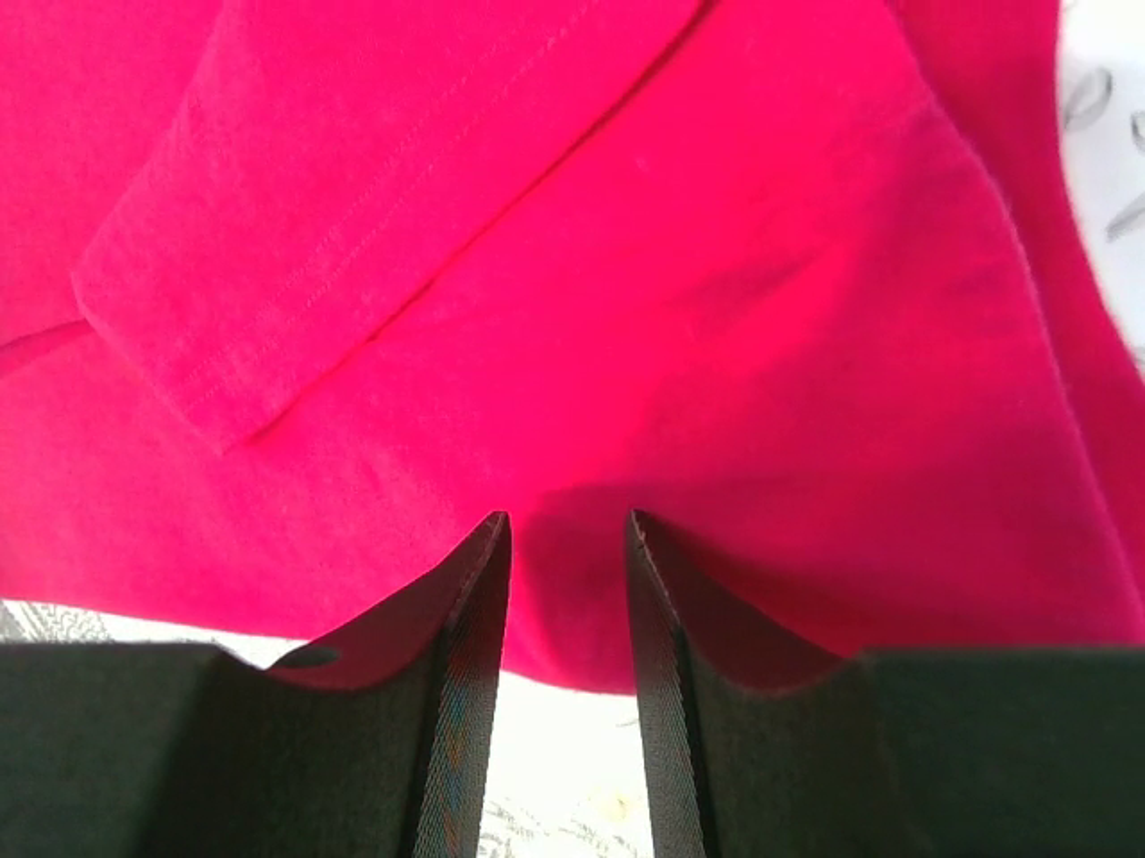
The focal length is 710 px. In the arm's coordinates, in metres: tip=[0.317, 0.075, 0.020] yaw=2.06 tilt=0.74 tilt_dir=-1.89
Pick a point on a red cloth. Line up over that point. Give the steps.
Red cloth: pixel (721, 267)
Going straight down, the gripper lands at: (579, 518)
Gap right in the image ≈ 0.030 m
Gap up in the image ≈ 0.056 m
Image right, in the arm's axes = (cos(yaw), sin(yaw)) = (cos(2.06), sin(2.06)) = (-0.470, 0.883)
Image up, in the arm's axes = (-sin(yaw), cos(yaw)) = (-0.883, -0.470)
Move = gap right × image right + gap up × image up = 0.030 × (-0.470, 0.883) + 0.056 × (-0.883, -0.470) = (-0.064, 0.000) m
Target = tip + move = (0.317, 0.075) + (-0.064, 0.000) = (0.253, 0.075) m
Length of the move = √((-0.064)² + 0.000²) = 0.064 m
Lined up before the move (within 0.02 m)? 0.064 ≥ 0.02, so no
